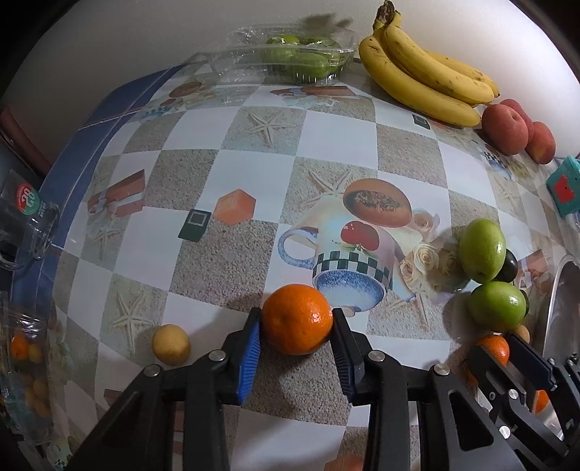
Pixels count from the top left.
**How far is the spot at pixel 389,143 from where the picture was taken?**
0.169 m

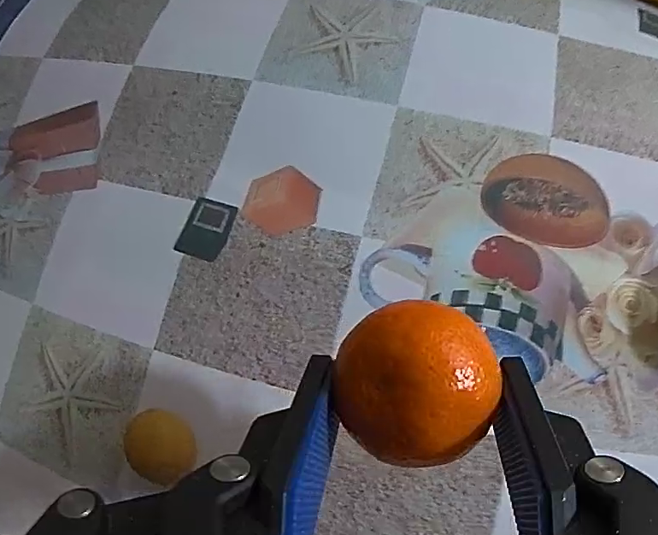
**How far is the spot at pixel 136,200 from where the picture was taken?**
0.215 m

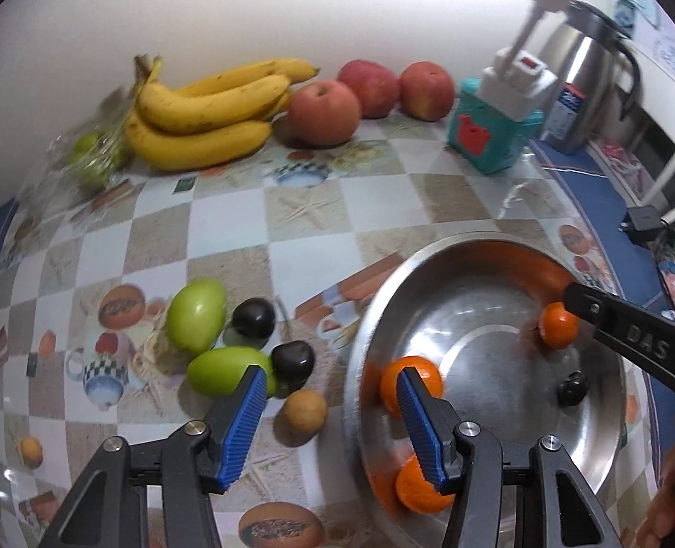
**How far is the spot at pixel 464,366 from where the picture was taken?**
0.181 m

